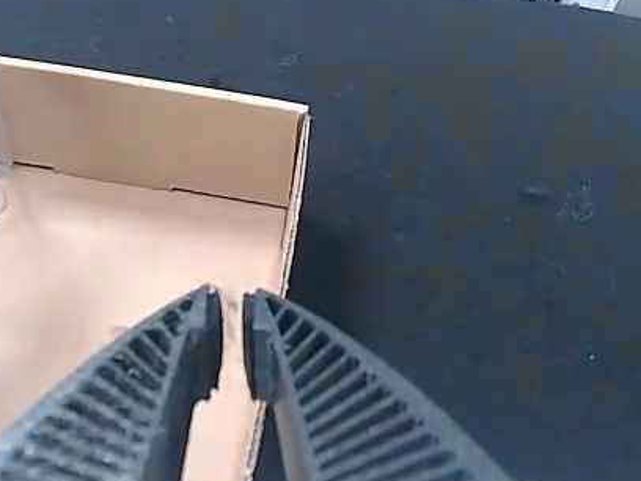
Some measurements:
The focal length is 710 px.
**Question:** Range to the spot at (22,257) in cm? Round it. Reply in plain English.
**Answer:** Around 26 cm.

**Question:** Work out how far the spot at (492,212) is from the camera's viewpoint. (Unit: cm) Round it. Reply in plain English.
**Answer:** Roughly 30 cm from the viewpoint.

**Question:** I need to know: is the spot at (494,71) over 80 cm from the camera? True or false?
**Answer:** false

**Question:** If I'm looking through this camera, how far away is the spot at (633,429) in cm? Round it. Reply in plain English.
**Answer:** Estimated at 25 cm.

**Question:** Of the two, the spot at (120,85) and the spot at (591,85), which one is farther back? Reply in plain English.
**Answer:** the spot at (591,85)

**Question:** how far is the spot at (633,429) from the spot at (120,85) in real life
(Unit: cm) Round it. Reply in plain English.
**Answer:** Just about 21 cm.

